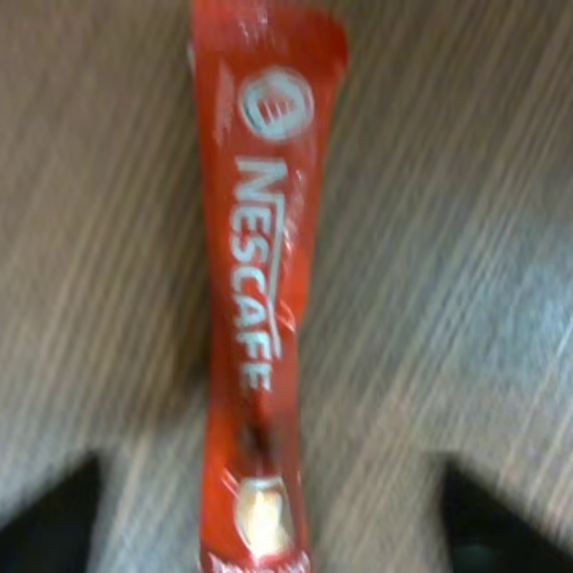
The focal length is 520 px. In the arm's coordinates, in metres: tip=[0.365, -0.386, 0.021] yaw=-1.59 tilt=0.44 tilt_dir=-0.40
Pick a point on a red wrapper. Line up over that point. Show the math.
Red wrapper: at (269, 45)
Going straight down, the gripper lands at: (261, 457)
Offset right in the image ≈ 0.000 m
Offset up in the image ≈ 0.081 m
Image right, in the arm's axes = (cos(yaw), sin(yaw)) = (cos(-1.59), sin(-1.59)) = (-0.019, -1.000)
Image up, in the arm's axes = (-sin(yaw), cos(yaw)) = (1.000, -0.019)
Move = offset right × image right + offset up × image up = 0.000 × (-0.019, -1.000) + 0.081 × (1.000, -0.019) = (0.081, -0.002) m
Target = tip + move = (0.365, -0.386) + (0.081, -0.002) = (0.446, -0.388) m
Length of the move = √(0.081² + (-0.002)²) = 0.081 m
Already lined up (within 0.02 m)? 0.081 ≥ 0.02, so no
